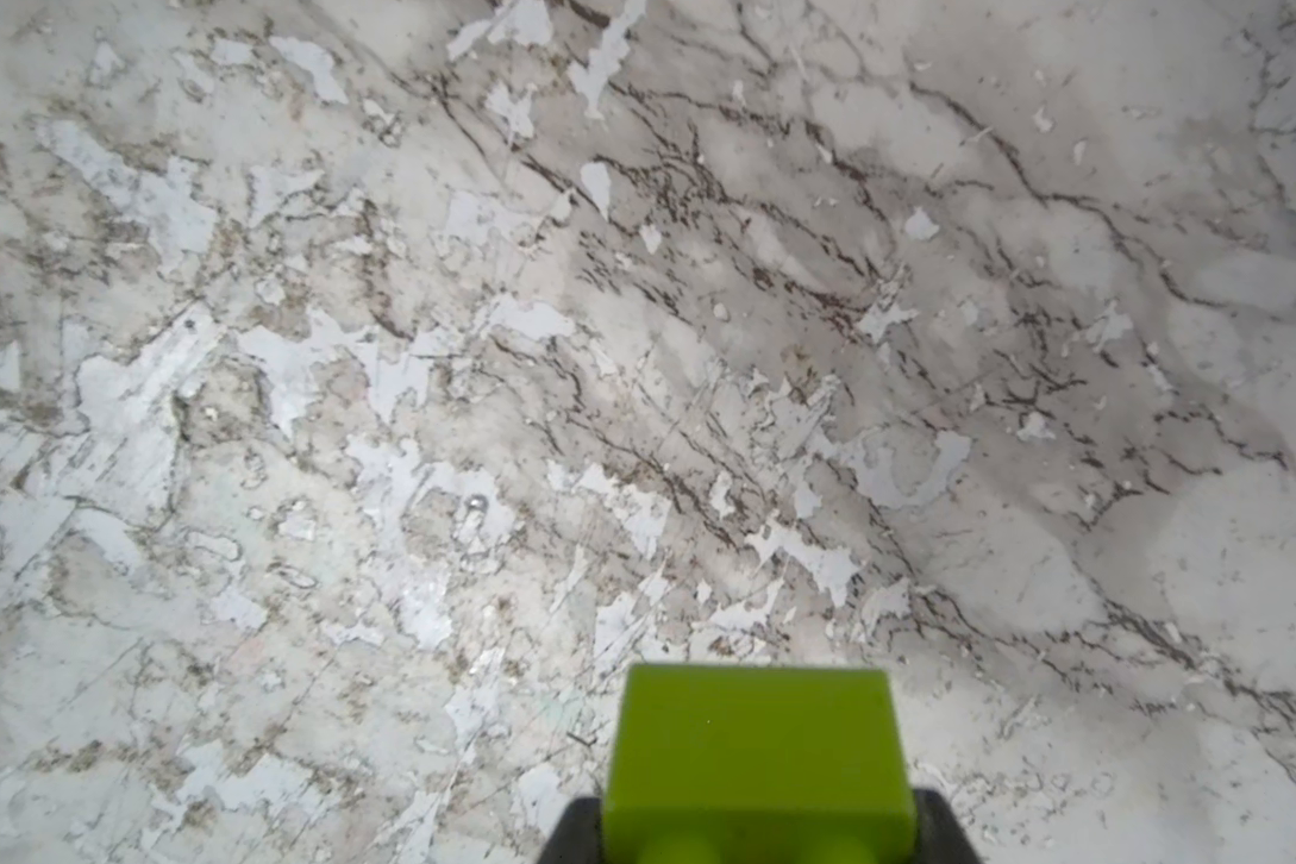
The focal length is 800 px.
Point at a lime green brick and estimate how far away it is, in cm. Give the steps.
Location: (755, 809)
Endpoints: (604, 804), (914, 812)
Size in pixels = √((914 - 604)² + (812 - 804)²) = 310 px
Real size ≈ 3.1 cm
Distance = focal length · real size / size in pixels = 800 · 3.1 / 310 = 8.0 cm
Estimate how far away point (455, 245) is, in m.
0.15
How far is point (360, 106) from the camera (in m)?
0.14
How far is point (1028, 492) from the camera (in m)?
0.18
